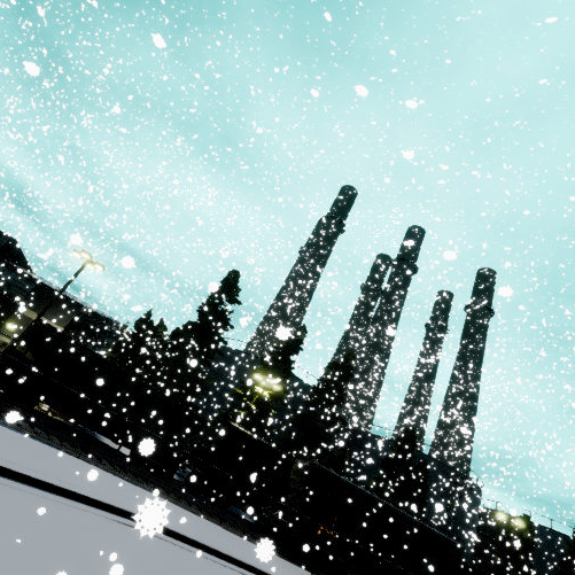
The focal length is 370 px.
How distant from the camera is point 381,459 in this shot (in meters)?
39.6

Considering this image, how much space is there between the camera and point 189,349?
35473 millimetres

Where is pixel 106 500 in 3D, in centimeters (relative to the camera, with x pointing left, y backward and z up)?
(521, -1049, -612)

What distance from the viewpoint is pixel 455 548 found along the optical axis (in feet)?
77.7

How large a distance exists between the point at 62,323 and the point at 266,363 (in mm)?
17035

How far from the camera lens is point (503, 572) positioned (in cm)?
3193

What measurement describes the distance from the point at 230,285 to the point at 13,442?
90.2 feet

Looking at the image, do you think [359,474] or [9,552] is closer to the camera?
[9,552]

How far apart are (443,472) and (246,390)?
85.5 feet

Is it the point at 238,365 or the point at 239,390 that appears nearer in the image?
the point at 239,390

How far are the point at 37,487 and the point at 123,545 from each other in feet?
8.89

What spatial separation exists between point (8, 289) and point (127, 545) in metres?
26.8

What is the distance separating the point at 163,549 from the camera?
33.9ft

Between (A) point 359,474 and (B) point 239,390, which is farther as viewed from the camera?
(A) point 359,474

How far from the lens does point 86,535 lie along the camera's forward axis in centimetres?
807

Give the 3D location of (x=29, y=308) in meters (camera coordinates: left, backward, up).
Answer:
(20.08, -27.76, -1.65)

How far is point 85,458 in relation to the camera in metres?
16.5

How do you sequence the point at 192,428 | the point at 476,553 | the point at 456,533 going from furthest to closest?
the point at 476,553 > the point at 456,533 > the point at 192,428

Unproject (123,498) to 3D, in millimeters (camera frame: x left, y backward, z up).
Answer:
(5486, -12233, -7040)

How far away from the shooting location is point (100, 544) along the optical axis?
26.3 feet

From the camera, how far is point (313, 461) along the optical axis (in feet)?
74.0

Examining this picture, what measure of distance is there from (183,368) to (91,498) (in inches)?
1015

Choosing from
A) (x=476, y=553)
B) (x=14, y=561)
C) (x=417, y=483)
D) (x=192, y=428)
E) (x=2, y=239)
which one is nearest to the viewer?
(x=14, y=561)
